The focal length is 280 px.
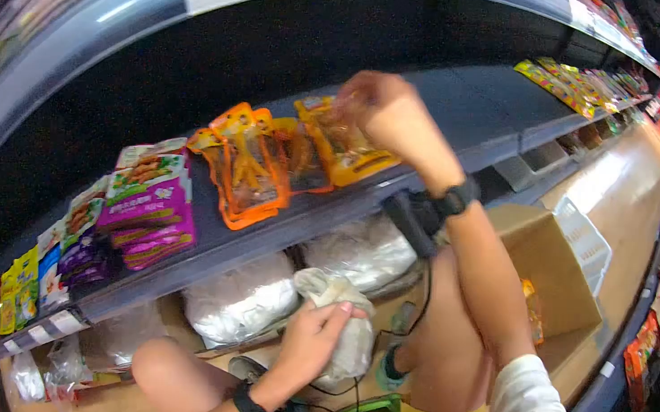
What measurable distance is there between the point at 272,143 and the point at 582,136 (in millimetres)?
1478

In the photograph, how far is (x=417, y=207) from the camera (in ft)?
0.806

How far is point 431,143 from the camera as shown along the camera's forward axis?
0.232 metres

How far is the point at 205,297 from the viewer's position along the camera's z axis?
0.508 metres

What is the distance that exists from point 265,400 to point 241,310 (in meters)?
0.273

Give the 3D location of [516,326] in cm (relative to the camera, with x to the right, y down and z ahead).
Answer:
(19.8, 12.9, 22.6)

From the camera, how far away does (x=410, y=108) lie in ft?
0.776

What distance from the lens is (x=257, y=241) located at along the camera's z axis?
38.7cm

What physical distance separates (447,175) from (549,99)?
646mm

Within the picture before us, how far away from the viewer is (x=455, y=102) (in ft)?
1.731

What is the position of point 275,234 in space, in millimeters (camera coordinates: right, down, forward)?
(-78, 40, 388)

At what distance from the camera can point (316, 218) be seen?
0.388 meters

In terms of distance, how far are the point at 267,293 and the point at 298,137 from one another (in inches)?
11.21

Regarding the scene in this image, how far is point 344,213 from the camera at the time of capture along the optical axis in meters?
0.396

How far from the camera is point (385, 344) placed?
63.8 cm

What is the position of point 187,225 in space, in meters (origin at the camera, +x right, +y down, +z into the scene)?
(-0.182, 0.023, 0.317)
